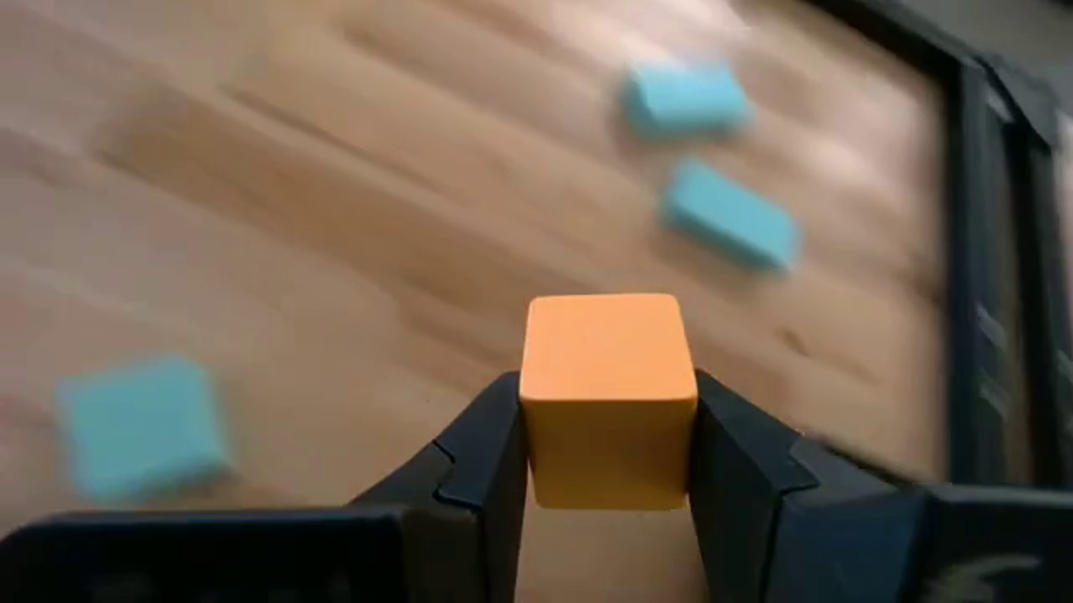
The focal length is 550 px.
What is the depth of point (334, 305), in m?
0.198
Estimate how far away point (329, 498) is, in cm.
17.8
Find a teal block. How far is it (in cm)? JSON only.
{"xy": [146, 443], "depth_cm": 14.2}
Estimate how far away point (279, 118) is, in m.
0.214
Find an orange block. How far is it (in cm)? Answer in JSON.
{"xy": [609, 382], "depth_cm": 9.6}
